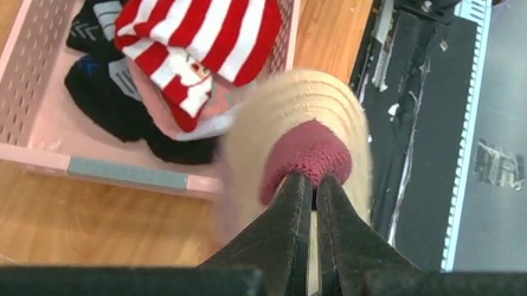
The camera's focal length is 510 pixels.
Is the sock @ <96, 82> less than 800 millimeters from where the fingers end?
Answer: yep
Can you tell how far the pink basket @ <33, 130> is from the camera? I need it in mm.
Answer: 424
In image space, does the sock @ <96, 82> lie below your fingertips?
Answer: nope
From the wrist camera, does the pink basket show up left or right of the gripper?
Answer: left
